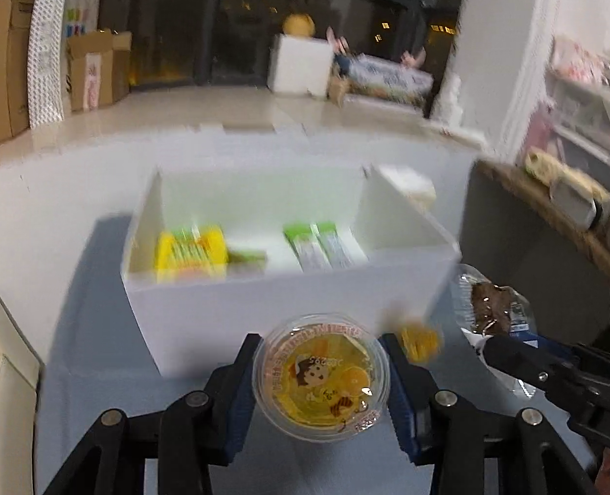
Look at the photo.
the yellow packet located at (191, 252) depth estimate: 0.30 metres
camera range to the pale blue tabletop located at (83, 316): 0.27 metres
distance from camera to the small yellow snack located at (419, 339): 0.28 metres
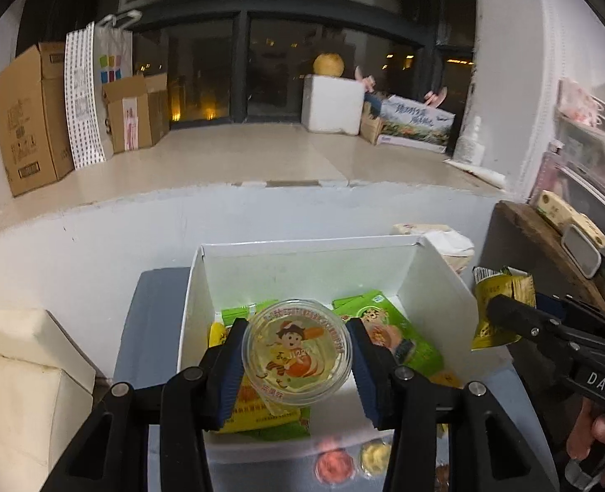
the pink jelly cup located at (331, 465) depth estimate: 0.17 metres
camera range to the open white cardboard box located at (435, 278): 0.29 metres
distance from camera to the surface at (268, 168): 0.44 metres
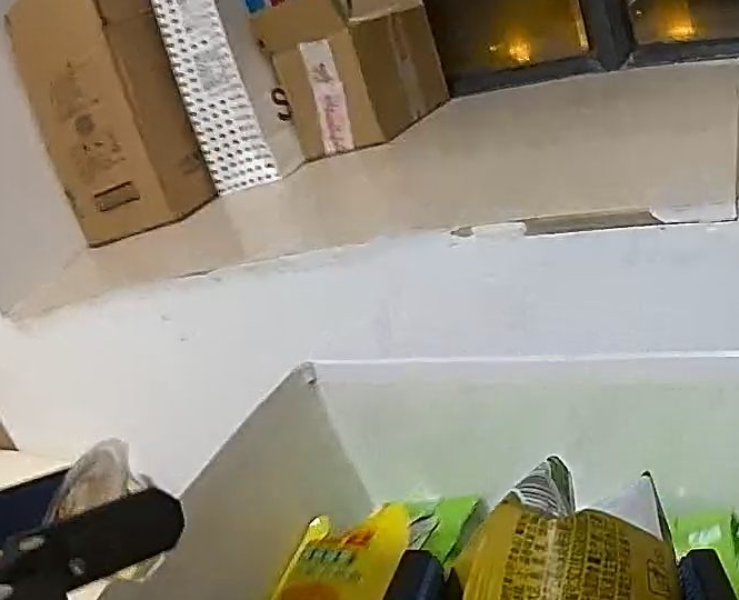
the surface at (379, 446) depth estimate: 0.40 metres
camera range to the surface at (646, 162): 0.48 metres
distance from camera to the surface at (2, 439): 1.12 metres
